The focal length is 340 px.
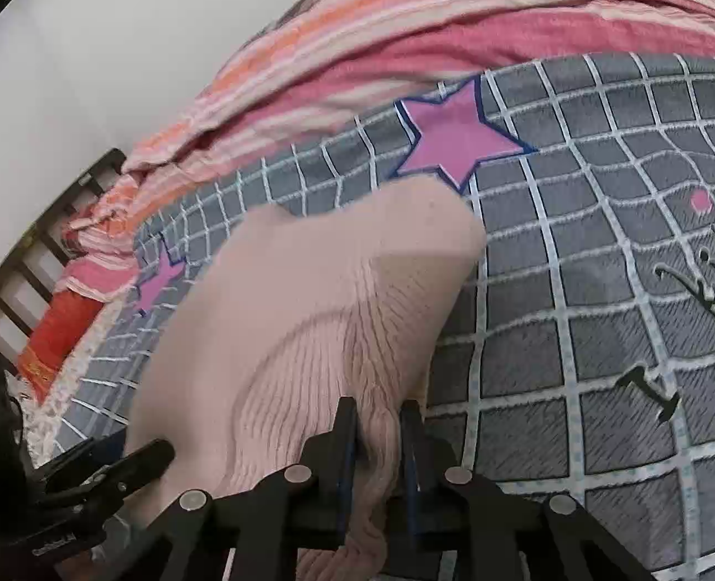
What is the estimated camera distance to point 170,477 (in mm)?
149

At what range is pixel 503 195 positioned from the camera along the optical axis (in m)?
0.217

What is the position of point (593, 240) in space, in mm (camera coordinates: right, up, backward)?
(129, 31, -154)

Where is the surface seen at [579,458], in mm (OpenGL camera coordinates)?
(76, -56, -88)

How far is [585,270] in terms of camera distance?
14.5cm

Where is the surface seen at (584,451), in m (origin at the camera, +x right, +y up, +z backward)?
(0.079, -0.054, -0.089)

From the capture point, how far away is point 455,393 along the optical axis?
0.140 m

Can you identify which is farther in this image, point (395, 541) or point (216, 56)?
point (216, 56)

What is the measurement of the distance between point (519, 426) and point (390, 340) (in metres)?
0.060

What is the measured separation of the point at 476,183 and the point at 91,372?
57.0 centimetres

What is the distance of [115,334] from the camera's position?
0.439 metres

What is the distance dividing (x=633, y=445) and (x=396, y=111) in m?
0.296

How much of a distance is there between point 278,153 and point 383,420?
12.97 inches

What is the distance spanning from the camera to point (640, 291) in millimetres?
118

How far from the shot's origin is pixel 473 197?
22.9 cm

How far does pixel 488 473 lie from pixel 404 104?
0.287 meters

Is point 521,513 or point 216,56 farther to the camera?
point 216,56

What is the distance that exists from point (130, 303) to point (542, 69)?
0.650 metres

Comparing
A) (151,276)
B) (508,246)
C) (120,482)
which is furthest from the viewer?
(151,276)

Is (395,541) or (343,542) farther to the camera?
(395,541)

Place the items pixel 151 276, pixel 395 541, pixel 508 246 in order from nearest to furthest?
pixel 395 541 → pixel 508 246 → pixel 151 276

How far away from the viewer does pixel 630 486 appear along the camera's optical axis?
7.0cm

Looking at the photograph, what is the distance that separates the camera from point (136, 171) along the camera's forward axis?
547 mm
